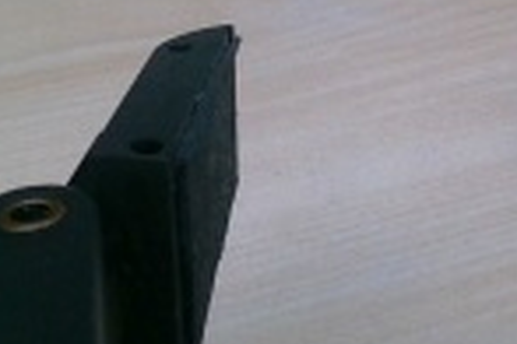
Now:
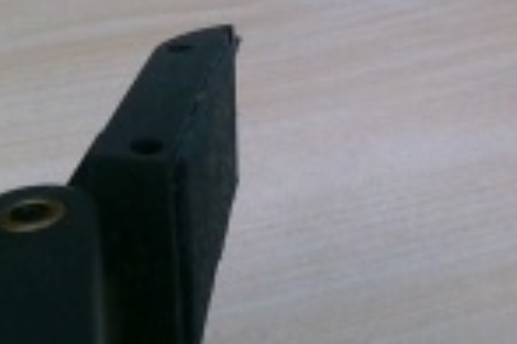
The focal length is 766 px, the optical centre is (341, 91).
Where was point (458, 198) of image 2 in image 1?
[419, 213]
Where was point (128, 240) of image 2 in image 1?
on the gripper
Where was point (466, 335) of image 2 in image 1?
out of view
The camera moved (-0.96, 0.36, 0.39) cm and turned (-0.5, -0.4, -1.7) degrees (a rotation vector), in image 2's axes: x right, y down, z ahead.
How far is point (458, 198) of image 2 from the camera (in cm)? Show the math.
Match in image 1: (419, 213)
Lens distortion: small
Without the rotation = (419, 213) rotated by (0.5, 0.4, 1.7) degrees = (421, 209)
Parallax in x = 421 - 458 = -37 px
Pixels from centre = 421 - 341 = 80 px
Depth = (focal length * move right - pixels from centre * move ahead) / parallax = (766 * (-0.96) - 80 * 0.39) / (-37) = (-735.36 - 31.2) / (-37) = -766.56 / (-37) = 20.7 cm
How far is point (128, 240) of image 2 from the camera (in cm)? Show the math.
Match in image 1: it moves with the camera, so can't triangulate
Depth: about 8.0 cm
